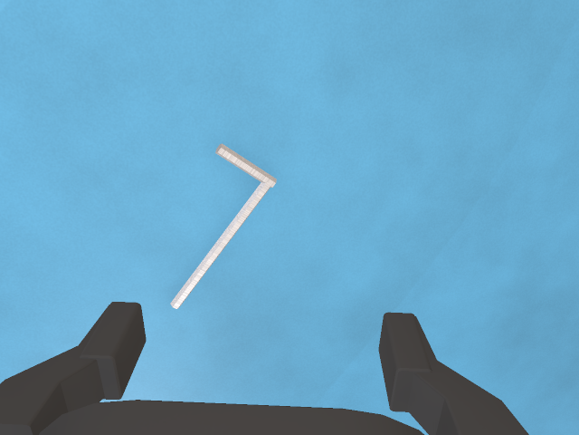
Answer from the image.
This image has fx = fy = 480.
Work out whether the hex key @ (234,224) or the surface at (430,276) is the more distant one. the surface at (430,276)
distance camera the surface at (169,391)
Give it in cm. Roughly is fine. about 22 centimeters
Which is the far one, the surface at (299,89) or the surface at (554,186)? the surface at (554,186)
In this picture, how far from the camera is the surface at (426,43)? Give it in cm. Roughly is fine. about 17 centimeters
Could you estimate how far the surface at (161,248) is from the camera? Give it in cm. Roughly is fine. about 19 centimeters
